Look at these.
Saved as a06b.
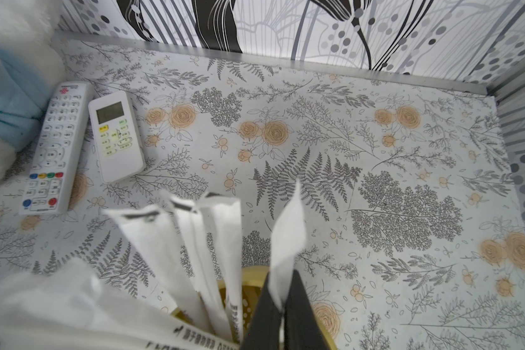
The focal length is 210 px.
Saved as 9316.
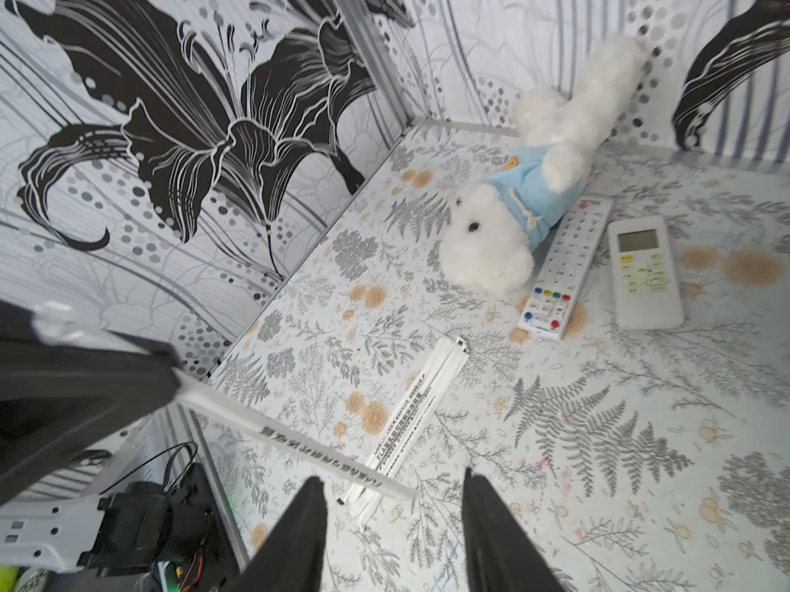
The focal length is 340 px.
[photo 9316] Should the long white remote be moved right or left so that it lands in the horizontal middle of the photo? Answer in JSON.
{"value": "left"}
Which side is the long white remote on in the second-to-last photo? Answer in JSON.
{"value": "left"}
